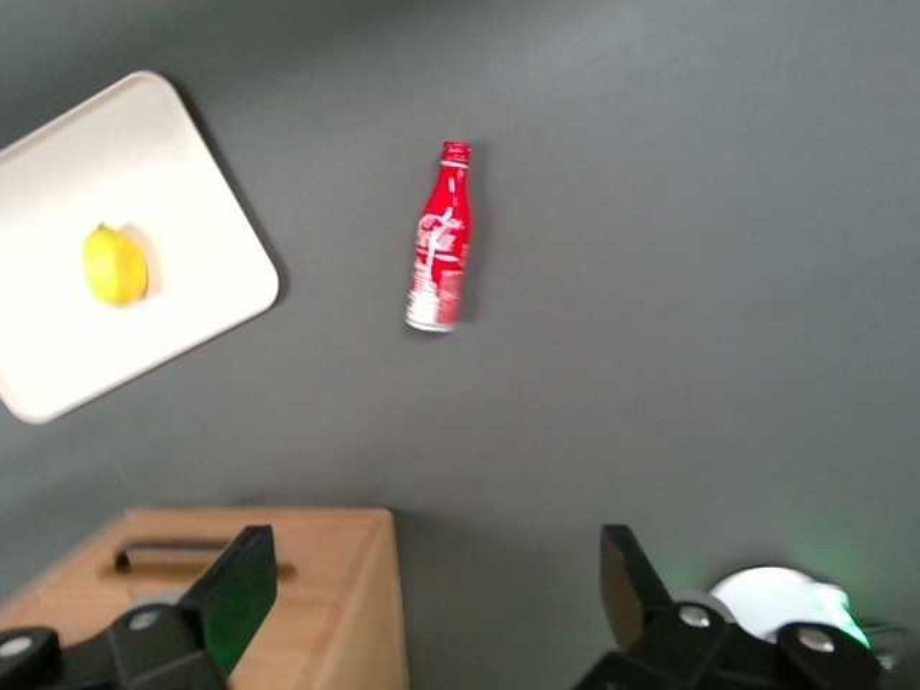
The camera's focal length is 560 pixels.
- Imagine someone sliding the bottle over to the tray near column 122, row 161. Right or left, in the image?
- left
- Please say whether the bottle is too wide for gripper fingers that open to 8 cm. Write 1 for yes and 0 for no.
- 0
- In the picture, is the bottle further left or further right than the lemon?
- right
